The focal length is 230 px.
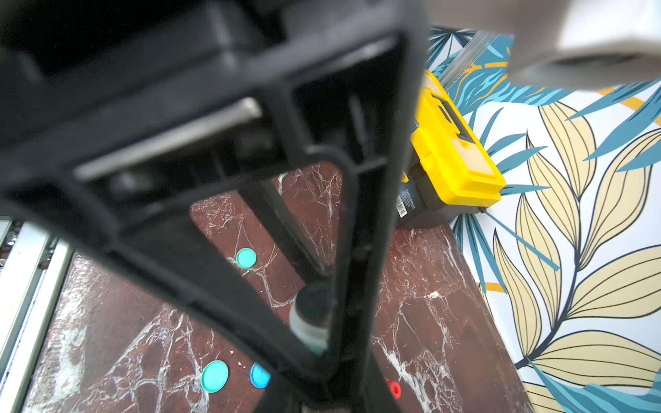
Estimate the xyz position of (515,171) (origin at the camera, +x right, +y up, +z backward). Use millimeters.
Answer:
(440, 68, -534)

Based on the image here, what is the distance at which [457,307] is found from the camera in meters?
0.482

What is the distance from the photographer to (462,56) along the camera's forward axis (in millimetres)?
636

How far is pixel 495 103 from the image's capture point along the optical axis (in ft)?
1.908

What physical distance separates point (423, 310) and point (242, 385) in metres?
0.329

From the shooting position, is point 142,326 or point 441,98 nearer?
point 142,326

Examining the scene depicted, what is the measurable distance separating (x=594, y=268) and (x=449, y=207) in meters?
0.285

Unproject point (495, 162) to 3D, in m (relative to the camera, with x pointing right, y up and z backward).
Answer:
(0.421, 0.094, -0.570)

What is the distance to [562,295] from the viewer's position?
0.452 meters

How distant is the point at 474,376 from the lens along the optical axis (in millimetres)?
417

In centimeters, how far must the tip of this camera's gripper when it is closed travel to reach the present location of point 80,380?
27.2

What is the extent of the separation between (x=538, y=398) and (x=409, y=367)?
0.340 meters

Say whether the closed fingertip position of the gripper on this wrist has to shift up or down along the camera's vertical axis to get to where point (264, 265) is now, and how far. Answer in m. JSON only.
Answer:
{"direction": "down", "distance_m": 0.034}

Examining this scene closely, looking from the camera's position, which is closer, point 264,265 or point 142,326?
point 142,326

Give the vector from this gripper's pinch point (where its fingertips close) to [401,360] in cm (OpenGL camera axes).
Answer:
(12.1, -18.2, -27.1)

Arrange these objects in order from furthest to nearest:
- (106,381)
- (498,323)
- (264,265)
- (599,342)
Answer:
(498,323), (599,342), (264,265), (106,381)

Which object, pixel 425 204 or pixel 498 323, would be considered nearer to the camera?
pixel 425 204

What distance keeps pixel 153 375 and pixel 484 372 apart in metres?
0.526

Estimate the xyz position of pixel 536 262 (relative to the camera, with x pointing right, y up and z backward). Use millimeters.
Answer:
(447, -118, -488)

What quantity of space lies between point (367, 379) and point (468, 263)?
25.80 inches

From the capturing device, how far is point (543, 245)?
1.584 feet

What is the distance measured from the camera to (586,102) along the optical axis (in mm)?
443

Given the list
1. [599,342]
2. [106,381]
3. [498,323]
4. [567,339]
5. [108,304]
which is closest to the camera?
[106,381]

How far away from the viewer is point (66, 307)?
229mm

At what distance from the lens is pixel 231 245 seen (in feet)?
1.087

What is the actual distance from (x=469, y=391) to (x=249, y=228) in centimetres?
45.0

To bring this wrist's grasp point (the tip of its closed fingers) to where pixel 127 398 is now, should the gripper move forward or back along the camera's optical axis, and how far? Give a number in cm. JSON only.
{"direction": "forward", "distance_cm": 12.4}
